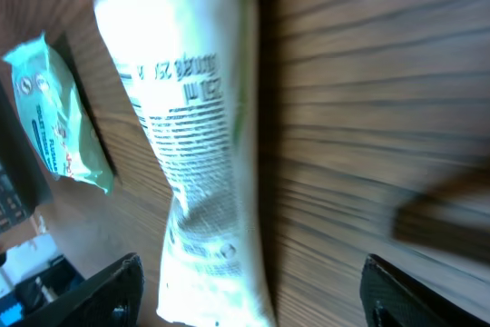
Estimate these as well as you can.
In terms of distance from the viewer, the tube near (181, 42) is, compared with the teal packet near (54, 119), closer.
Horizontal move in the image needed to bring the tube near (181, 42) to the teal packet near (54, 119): left.
